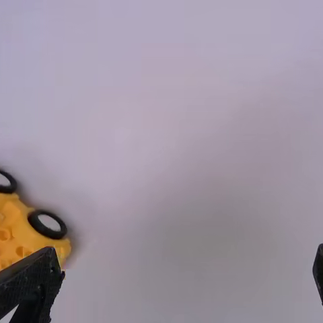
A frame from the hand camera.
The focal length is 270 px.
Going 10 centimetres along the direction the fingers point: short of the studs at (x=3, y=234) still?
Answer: Nope.
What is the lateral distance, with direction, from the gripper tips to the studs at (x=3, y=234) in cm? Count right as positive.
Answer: -12.1
